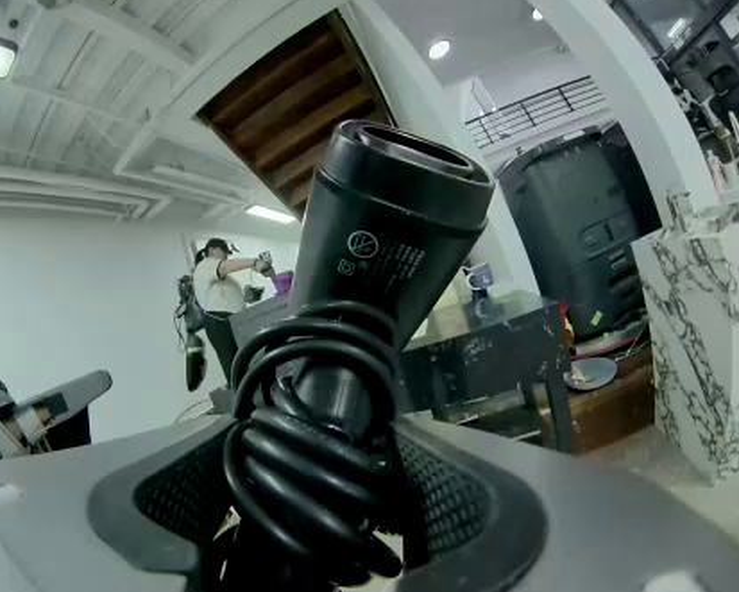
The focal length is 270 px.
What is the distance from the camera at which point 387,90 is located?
184.1 cm

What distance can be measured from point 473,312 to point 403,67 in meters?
1.259

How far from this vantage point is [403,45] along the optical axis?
3.615ft

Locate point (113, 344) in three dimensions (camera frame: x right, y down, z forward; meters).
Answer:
(-2.010, 0.432, 1.571)

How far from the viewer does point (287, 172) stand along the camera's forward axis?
7.316ft

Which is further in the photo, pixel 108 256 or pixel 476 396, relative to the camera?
pixel 108 256

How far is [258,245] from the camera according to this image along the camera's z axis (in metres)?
3.864

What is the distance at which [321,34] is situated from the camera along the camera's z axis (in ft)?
4.453

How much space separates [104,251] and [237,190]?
5.121ft

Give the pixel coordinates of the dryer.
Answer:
(385, 229)

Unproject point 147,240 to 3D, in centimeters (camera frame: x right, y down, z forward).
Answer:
(-219.7, -54.4, 211.1)

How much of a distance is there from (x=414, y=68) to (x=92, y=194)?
8.058ft

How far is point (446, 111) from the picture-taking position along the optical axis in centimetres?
112.2

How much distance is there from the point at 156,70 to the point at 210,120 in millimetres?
560

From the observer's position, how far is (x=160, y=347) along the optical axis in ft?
6.466

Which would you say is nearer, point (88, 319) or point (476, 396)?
point (476, 396)

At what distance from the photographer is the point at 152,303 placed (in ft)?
6.618

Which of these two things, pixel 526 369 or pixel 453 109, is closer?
pixel 526 369
